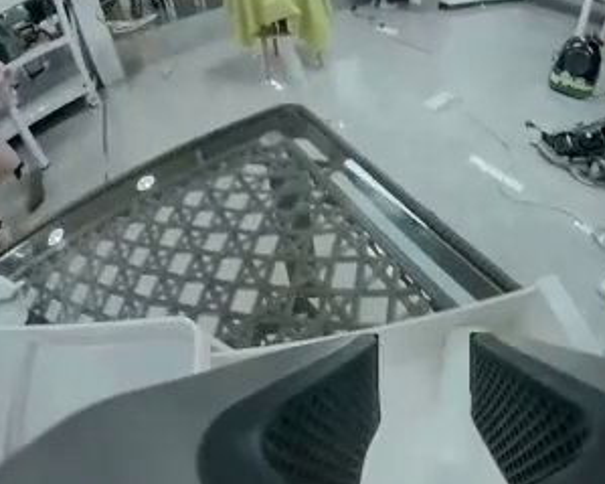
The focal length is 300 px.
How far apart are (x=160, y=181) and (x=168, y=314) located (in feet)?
0.646

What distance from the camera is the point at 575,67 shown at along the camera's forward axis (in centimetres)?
115.7

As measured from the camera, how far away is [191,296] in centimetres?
32.5

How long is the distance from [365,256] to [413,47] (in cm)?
253.0

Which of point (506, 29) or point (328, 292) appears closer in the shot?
point (328, 292)

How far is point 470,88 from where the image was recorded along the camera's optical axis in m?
1.560

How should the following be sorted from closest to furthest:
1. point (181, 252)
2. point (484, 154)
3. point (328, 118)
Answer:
1. point (181, 252)
2. point (484, 154)
3. point (328, 118)

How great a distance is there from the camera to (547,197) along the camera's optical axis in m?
0.966

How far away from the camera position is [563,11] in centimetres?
255.9

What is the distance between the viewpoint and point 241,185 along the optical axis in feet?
1.298

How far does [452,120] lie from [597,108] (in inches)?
43.49

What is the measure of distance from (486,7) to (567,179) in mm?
3594

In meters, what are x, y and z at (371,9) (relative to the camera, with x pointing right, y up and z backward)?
(0.605, 2.754, -2.959)

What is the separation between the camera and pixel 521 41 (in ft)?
6.411

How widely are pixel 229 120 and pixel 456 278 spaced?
1.800 m

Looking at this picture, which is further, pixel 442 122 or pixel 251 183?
pixel 442 122

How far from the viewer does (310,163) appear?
388 millimetres

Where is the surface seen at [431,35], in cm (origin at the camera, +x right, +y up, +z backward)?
(105.9, 191.4, -222.4)

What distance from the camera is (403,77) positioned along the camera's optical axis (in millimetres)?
1772

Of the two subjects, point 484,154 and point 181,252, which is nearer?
point 181,252

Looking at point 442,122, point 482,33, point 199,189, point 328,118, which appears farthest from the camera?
point 482,33

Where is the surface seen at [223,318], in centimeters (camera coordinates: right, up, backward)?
(-7.4, -7.0, -30.1)

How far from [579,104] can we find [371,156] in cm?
149.0
